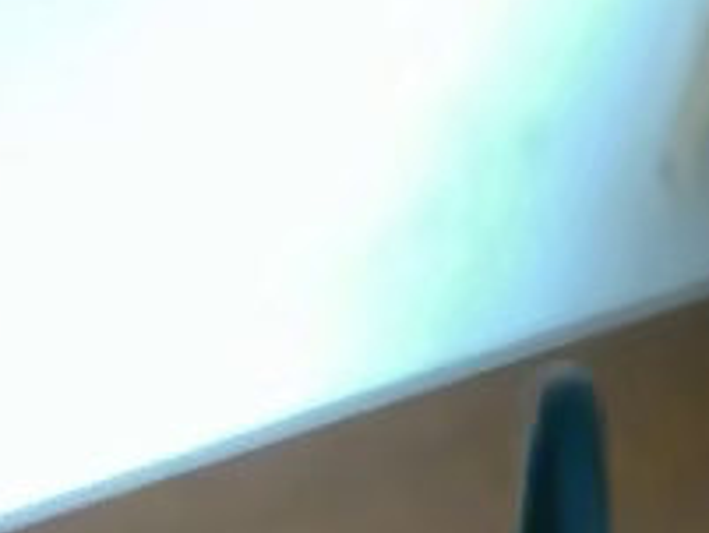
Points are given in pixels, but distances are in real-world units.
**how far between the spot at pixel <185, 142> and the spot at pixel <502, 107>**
approximately 211 mm

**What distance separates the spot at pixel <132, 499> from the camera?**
approximately 690 mm

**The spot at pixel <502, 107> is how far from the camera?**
approximately 716 mm

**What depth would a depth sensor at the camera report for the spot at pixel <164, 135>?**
approximately 595 mm

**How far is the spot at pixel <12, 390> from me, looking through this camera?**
approximately 623 mm

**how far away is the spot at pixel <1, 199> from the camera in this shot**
approximately 565 mm

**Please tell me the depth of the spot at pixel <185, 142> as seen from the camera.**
approximately 602 mm

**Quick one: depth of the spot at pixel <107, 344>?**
approximately 642 mm

